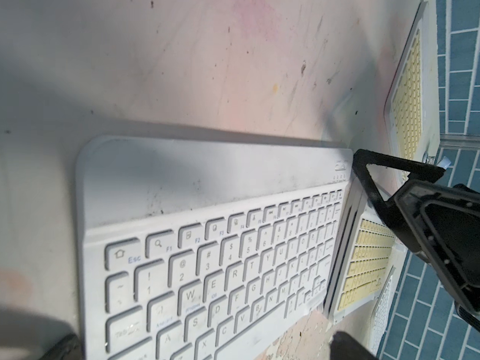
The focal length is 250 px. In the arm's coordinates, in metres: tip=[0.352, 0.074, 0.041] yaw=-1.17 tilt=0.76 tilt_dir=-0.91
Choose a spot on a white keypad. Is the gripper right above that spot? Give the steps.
White keypad: pixel (204, 264)
Going straight down, the gripper lands at: (162, 295)
Offset right in the image ~ 0.027 m
Offset up in the image ~ 0.004 m
Image right, in the arm's axes = (cos(yaw), sin(yaw)) = (cos(-1.17), sin(-1.17)) = (0.390, -0.921)
Image up, in the arm's axes = (-sin(yaw), cos(yaw)) = (0.921, 0.390)
Move = offset right * image right + offset up * image up = 0.027 * (0.390, -0.921) + 0.004 * (0.921, 0.390) = (0.014, -0.023) m
Goal = tip + move = (0.352, 0.074) + (0.014, -0.023) = (0.366, 0.051) m
Distance to move = sqrt(0.014**2 + (-0.023)**2) = 0.027 m
Lined up (within 0.02 m)? 0.027 >= 0.02, so no
